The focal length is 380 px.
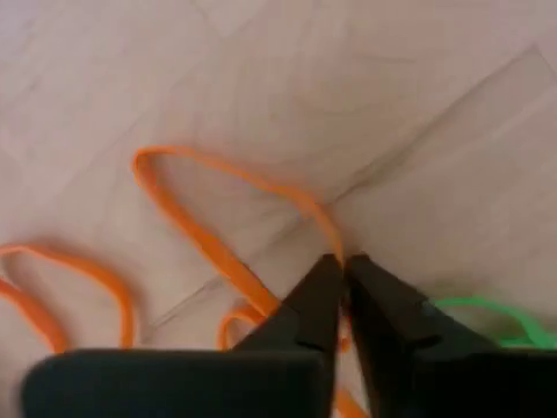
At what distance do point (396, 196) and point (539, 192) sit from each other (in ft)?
0.113

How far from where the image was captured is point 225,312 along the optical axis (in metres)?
0.109

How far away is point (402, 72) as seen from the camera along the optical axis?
85mm

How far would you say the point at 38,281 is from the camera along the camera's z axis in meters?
0.116

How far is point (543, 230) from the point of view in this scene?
0.088 m

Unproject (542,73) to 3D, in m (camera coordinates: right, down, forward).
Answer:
(0.060, -0.031, 0.080)

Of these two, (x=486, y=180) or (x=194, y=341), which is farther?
(x=194, y=341)

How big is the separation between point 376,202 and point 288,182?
0.023 meters

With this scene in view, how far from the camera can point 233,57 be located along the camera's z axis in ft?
0.298

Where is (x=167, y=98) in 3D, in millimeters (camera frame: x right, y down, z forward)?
(-27, -28, 96)

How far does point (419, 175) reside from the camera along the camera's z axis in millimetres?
90

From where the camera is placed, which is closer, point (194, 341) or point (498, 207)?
point (498, 207)

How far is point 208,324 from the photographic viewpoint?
4.36 inches

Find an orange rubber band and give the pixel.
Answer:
[238, 203]

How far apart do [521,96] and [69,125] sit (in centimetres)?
11.2

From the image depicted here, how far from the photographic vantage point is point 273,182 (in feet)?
0.317

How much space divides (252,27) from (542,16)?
0.065 metres
